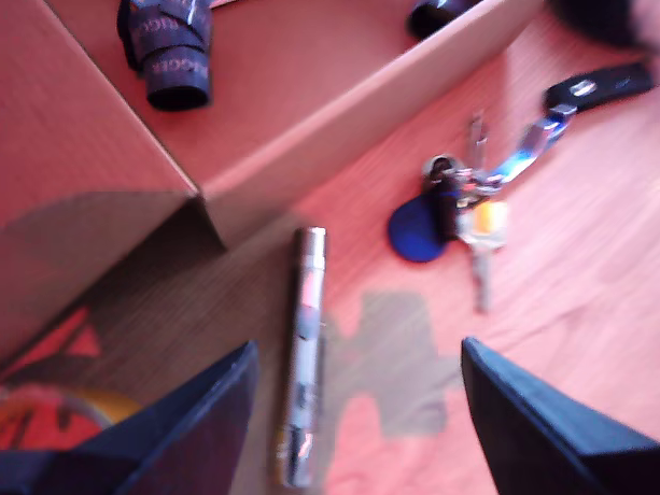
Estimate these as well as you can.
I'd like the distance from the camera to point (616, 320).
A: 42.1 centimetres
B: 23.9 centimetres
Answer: B
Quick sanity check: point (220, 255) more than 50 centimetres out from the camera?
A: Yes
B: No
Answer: B
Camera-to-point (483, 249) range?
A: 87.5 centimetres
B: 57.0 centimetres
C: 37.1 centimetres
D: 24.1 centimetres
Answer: D
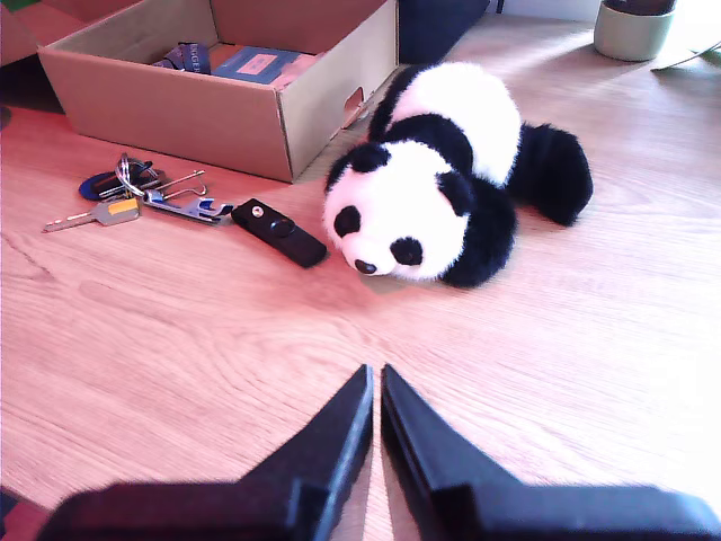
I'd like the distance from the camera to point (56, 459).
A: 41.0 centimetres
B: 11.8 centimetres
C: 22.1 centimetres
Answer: C
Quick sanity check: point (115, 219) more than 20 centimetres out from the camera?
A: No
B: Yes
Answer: B
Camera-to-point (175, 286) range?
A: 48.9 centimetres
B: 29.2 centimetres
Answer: B
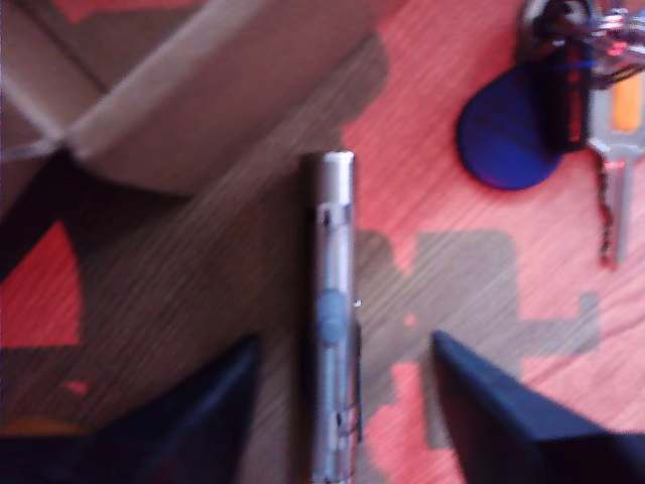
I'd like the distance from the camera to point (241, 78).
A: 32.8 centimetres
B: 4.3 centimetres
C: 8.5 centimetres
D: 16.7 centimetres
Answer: C
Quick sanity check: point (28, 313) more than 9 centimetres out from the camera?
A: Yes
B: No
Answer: A
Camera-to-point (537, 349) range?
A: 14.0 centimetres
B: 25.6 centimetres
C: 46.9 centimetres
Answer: A
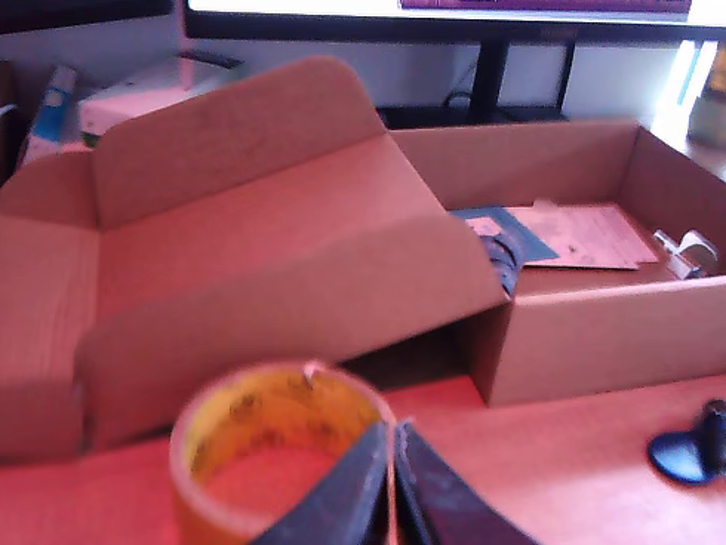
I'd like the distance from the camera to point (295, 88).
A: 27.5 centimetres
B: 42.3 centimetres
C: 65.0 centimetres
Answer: B
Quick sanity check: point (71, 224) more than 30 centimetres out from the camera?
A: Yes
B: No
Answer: A
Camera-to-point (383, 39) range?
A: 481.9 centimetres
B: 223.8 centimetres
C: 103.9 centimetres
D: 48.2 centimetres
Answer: D
